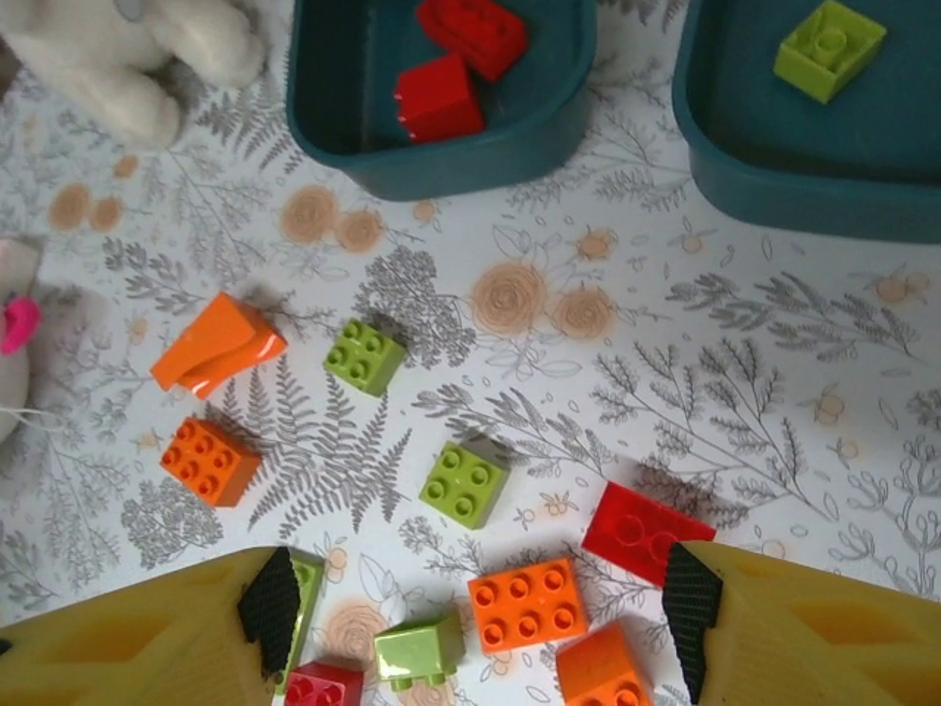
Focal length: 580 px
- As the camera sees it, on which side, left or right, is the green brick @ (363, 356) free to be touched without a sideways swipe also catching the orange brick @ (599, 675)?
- left
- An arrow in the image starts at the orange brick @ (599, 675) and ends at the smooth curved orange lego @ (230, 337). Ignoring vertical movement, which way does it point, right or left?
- left
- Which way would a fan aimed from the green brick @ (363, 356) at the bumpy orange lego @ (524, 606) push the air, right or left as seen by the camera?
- right
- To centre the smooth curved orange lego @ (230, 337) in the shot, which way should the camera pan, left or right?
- left
